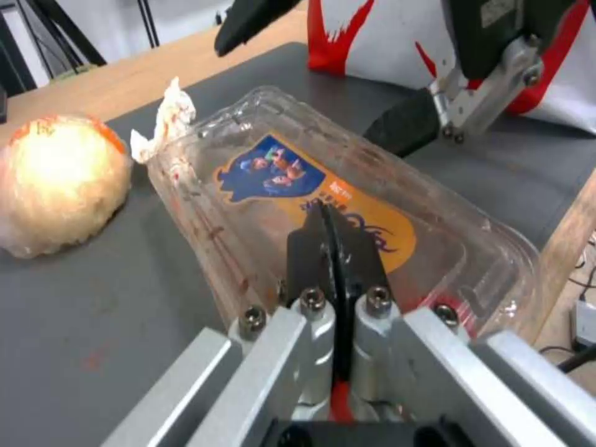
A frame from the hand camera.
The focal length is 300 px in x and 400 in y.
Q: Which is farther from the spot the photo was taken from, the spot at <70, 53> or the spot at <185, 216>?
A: the spot at <70, 53>
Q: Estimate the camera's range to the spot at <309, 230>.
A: 12.7 cm
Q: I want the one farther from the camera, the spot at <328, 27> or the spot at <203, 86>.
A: the spot at <203, 86>
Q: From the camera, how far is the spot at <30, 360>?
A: 15.1 cm
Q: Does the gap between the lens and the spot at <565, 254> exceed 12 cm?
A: yes
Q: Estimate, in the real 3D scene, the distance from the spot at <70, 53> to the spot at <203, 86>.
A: 196.3 cm
